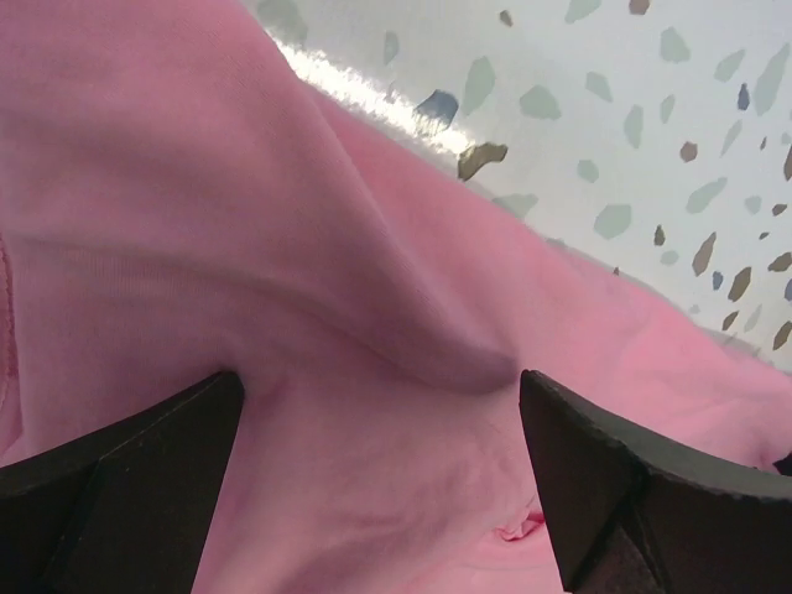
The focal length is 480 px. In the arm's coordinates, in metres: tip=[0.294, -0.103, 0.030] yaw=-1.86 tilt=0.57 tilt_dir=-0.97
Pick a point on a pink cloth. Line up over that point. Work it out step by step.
Pink cloth: pixel (204, 222)
Spot straight below the gripper: (364, 362)
Error right in the picture ≈ -0.042 m
Error up in the picture ≈ 0.051 m
Picture right, in the arm's axes = (cos(yaw), sin(yaw)) = (cos(-1.86), sin(-1.86)) = (-0.285, -0.958)
Picture up, in the arm's axes = (-sin(yaw), cos(yaw)) = (0.958, -0.285)
Move = error right × picture right + error up × picture up = -0.042 × (-0.285, -0.958) + 0.051 × (0.958, -0.285) = (0.061, 0.026) m
New position = tip + move = (0.294, -0.103) + (0.061, 0.026) = (0.355, -0.077) m
Length of the move = √(0.061² + 0.026²) = 0.066 m
Lined up to begin with (within 0.02 m)? 0.066 ≥ 0.02, so no
